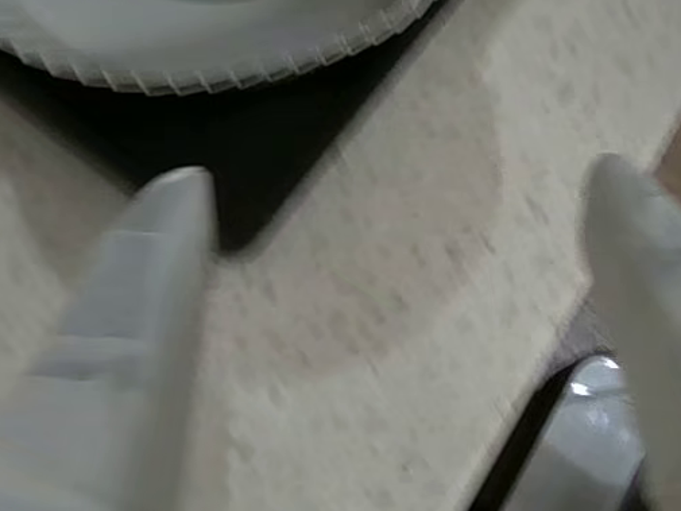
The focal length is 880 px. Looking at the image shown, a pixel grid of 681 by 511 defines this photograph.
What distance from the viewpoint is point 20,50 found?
0.514ft

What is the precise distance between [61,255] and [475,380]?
8.2 cm

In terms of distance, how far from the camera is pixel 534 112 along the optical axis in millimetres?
188

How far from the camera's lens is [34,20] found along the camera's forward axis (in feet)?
0.530

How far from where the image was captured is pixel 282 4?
0.170 m

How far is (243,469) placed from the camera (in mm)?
157

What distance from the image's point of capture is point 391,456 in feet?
0.530

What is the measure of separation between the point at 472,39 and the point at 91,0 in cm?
8.1

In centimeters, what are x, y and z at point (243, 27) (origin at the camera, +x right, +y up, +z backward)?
(-1.9, 4.4, -16.8)

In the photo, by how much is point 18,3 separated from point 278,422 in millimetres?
92

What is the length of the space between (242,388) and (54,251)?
1.75 inches

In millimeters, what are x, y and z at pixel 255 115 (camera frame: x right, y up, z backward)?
(-17, 28, -171)

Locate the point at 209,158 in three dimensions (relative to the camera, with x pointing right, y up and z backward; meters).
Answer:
(-0.025, 0.019, -0.167)

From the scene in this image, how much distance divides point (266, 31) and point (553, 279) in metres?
0.075

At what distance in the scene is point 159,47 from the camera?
16.4 centimetres

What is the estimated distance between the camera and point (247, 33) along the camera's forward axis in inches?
6.62

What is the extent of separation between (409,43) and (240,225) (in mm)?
54

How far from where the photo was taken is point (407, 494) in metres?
0.160
